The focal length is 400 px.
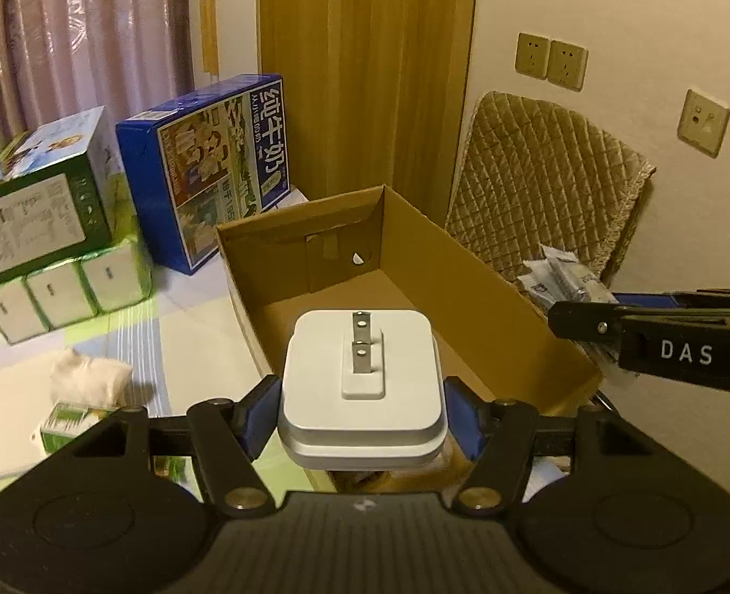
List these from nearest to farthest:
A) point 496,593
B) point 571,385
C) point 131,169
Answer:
point 496,593 < point 571,385 < point 131,169

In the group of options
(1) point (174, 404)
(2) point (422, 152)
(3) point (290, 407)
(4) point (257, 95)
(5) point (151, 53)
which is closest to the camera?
(3) point (290, 407)

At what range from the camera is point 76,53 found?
86.9cm

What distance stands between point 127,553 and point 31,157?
0.535m

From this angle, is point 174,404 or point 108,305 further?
point 108,305

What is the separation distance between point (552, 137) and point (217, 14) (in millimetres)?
801

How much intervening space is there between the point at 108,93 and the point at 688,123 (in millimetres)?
1588

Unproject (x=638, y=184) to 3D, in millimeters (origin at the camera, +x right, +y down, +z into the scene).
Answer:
(452, -182, 531)

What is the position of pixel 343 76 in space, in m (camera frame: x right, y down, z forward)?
(-0.041, -0.421, 0.686)

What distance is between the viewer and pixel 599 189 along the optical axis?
1.958 feet

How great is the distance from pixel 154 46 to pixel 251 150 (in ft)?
3.126

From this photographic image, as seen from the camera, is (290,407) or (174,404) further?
(174,404)

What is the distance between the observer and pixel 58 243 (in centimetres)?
38.4

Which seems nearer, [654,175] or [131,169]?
[131,169]

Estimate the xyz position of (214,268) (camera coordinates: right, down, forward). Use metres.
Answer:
(-0.219, -0.041, 0.553)

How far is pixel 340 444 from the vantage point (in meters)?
0.127

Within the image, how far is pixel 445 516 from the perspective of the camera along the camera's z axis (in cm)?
5.7

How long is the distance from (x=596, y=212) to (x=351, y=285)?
1.494 feet

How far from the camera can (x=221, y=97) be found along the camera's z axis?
47.5cm

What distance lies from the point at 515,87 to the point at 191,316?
0.769 metres

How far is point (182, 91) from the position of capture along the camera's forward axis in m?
1.188

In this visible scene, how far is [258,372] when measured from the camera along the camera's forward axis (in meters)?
0.421

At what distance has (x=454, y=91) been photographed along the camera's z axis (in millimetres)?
846
